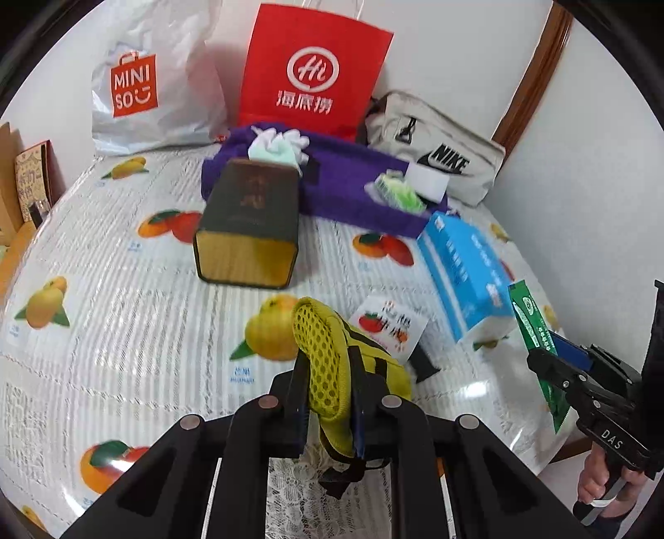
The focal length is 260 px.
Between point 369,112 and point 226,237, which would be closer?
point 226,237

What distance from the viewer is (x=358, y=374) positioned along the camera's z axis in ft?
0.29

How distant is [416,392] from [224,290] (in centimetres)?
18.9

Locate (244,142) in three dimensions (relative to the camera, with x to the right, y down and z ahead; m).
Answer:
(-0.118, -0.206, 0.304)

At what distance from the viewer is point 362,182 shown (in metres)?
0.39

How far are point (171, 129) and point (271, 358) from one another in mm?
373

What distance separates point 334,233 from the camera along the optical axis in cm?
29.6

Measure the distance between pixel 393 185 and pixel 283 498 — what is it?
0.39m

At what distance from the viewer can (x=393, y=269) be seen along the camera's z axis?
0.29m

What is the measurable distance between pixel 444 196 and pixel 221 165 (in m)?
0.36

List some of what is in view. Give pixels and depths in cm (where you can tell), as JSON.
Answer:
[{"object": "red paper bag", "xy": [311, 70], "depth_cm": 30.7}, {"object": "small fruit-print packet", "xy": [390, 327], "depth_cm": 22.6}, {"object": "tablecloth", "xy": [124, 290], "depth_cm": 17.5}, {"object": "white Miniso bag", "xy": [150, 91]}, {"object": "beige Nike bag", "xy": [439, 145], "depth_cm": 42.6}]

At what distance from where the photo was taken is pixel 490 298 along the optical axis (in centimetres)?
22.1

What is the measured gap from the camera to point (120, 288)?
0.17 meters

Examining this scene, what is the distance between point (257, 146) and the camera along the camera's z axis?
0.29 m

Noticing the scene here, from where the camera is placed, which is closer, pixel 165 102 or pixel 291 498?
pixel 291 498

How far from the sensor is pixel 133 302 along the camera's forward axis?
173 mm

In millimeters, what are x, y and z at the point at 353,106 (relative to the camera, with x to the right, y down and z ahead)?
(46, -326, 372)

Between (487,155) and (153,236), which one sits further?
(487,155)
